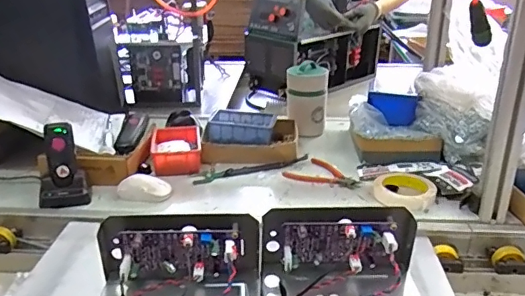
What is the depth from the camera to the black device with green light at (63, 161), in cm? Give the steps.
Opposite edges: (65, 122), (65, 207)
Actual size across the view ≈ 15.1 cm
Size in pixels = 207 - 122 = 85 px
Focal length ≈ 490 px
Depth = focal length * actual size / size in pixels = 490 * 15.1 / 85 = 87.0 cm
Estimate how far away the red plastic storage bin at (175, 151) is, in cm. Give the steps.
Opposite edges: (150, 151), (201, 151)
Actual size across the view ≈ 10.9 cm
Size in pixels = 201 - 150 = 51 px
Depth = focal length * actual size / size in pixels = 490 * 10.9 / 51 = 104.7 cm
